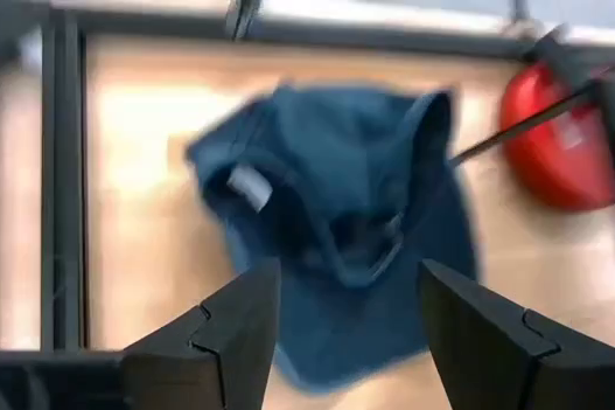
(1) how much further forward from the fingertips to the dark blue hat at (325, 169)
Solution: ~15.4 cm
(2) how much left or right till im lined up with the dark blue hat at (325, 169)
Solution: 0.3 cm to the left
